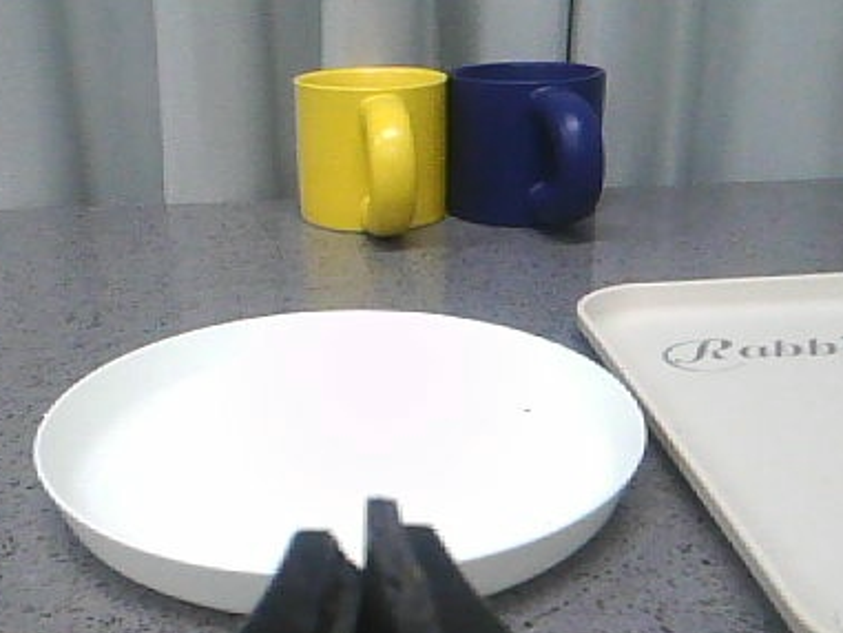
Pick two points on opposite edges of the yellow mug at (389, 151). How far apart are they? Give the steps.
Physical size ≈ 8.5 cm
Edges: (297, 151), (445, 151)
Size in the image = 445 − 297 = 148 px
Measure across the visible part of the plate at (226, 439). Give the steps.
Physical size ≈ 17.6 cm
Edges: (42, 480), (644, 432)
Size in the image = √((644 − 42)² + (480 − 432)²) = 604 px
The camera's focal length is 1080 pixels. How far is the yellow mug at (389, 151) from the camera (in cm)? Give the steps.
Depth = focal length × physical size ÷ size in the image = 1080 × 8.5 ÷ 148 = 62.0 cm
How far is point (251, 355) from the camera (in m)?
0.42
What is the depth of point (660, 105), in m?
0.69
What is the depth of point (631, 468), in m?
0.30
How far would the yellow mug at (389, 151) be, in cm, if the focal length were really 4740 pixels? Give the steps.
Depth = focal length × physical size ÷ size in the image = 4740 × 8.5 ÷ 148 = 272.2 cm
